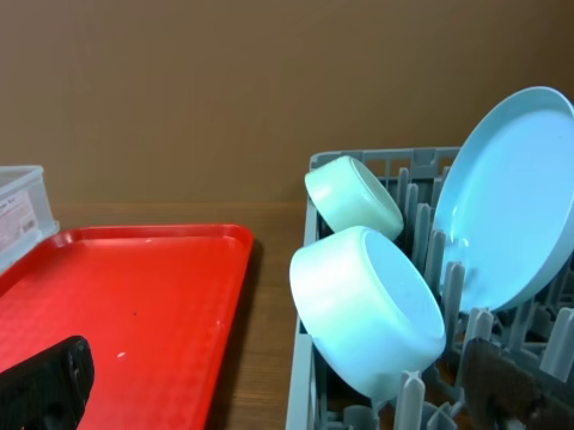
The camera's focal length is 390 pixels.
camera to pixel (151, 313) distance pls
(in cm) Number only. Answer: 39.9
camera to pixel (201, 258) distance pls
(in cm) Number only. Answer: 48.8
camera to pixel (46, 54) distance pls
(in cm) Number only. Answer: 57.9
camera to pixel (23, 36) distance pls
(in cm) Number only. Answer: 57.1
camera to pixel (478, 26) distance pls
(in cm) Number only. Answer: 50.2
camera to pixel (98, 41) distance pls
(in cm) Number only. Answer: 56.2
